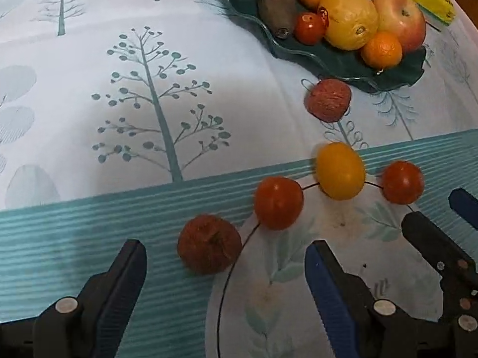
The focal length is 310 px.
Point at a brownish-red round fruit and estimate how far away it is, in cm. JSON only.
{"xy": [208, 245], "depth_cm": 14.0}
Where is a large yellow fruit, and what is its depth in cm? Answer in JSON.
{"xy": [352, 12], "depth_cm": 20.6}
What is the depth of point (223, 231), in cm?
14.6
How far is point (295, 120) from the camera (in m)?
0.21
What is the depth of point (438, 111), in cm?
26.8
